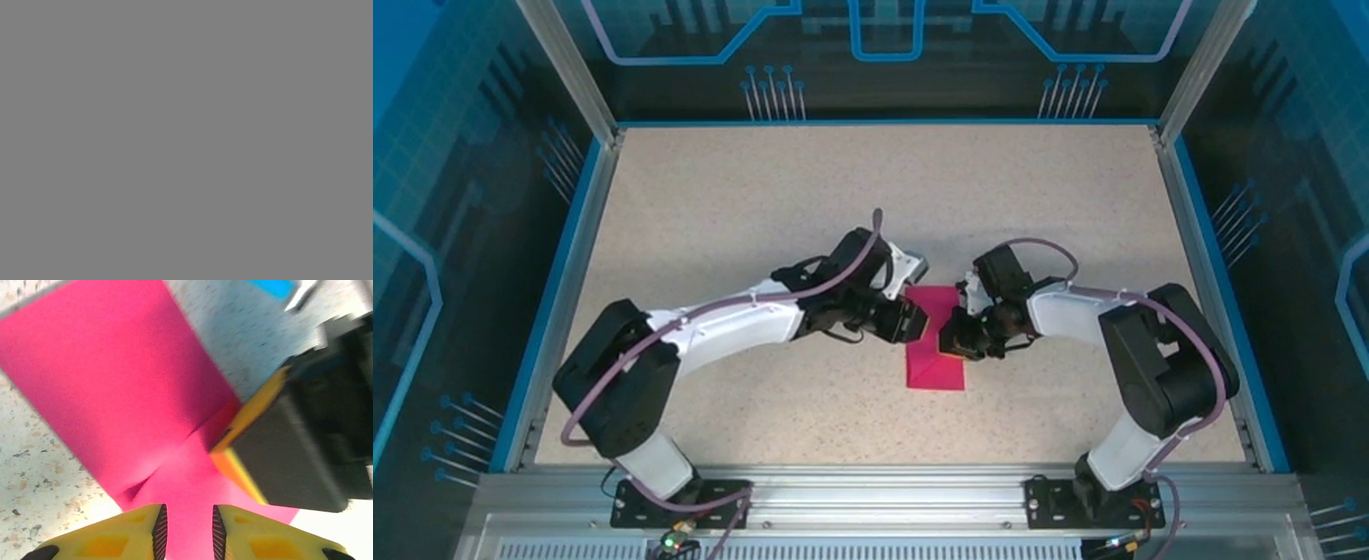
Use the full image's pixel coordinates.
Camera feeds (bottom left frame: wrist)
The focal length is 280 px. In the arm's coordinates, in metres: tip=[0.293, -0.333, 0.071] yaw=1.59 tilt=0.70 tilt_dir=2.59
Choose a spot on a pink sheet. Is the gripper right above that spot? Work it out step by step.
Pink sheet: at (102, 374)
Spot straight below the gripper: (144, 490)
Error right in the picture ≈ -0.024 m
Error up in the picture ≈ 0.060 m
Picture right, in the arm's axes = (cos(yaw), sin(yaw)) = (cos(1.59), sin(1.59)) = (-0.019, 1.000)
Picture up, in the arm's axes = (-sin(yaw), cos(yaw)) = (-1.000, -0.019)
Move = error right · picture right + error up · picture up = -0.024 · (-0.019, 1.000) + 0.060 · (-1.000, -0.019) = (-0.060, -0.025) m
New position = tip + move = (0.293, -0.333) + (-0.060, -0.025) = (0.233, -0.358) m
Distance to move = √((-0.060)² + (-0.025)²) = 0.065 m
Lined up (within 0.02 m)? 0.065 ≥ 0.02, so no
